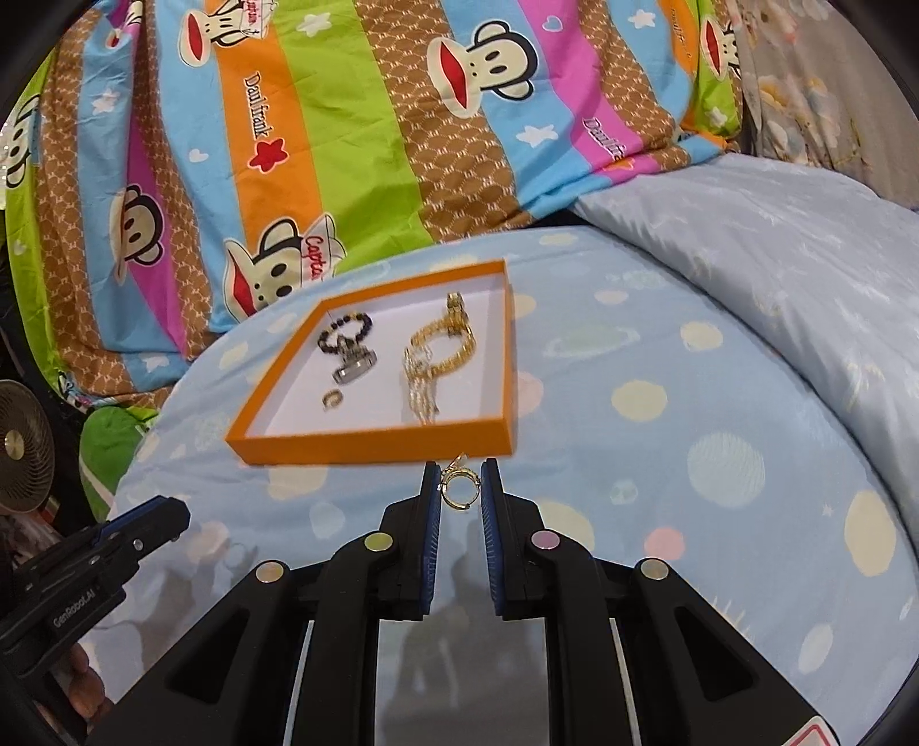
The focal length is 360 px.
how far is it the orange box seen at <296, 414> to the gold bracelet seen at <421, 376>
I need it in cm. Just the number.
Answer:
12
